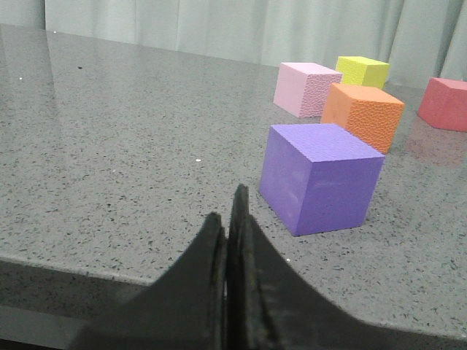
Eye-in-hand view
how wide the smooth block at x=322, y=171 is?
Answer:
82 mm
Could you figure out which of the red foam cube and the smooth block at x=322, y=171 is farther away?
Answer:
The red foam cube
how far between the smooth block at x=322, y=171 and the red foam cube at x=443, y=107
Answer:
369 mm
